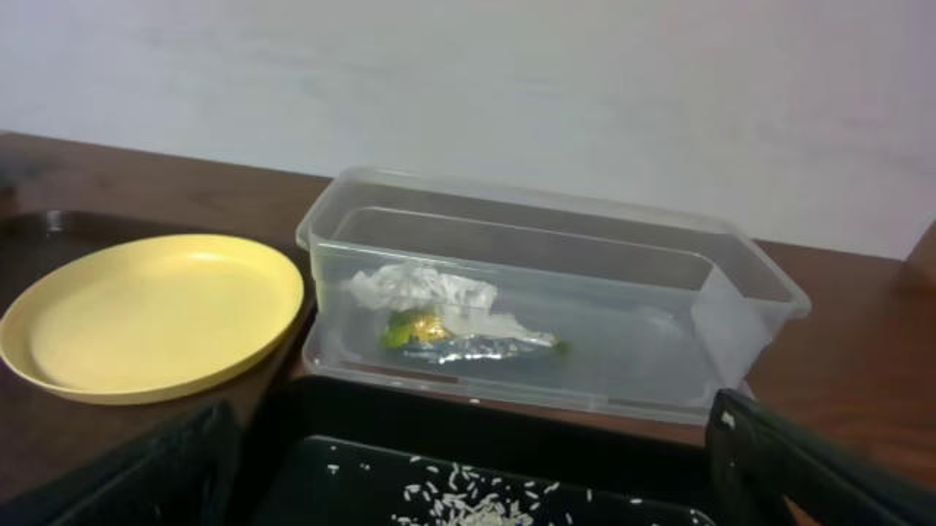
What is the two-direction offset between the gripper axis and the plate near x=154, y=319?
It's 22.8 centimetres to the left and 11.1 centimetres down.
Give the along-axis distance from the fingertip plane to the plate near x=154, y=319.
22.2 centimetres forward.
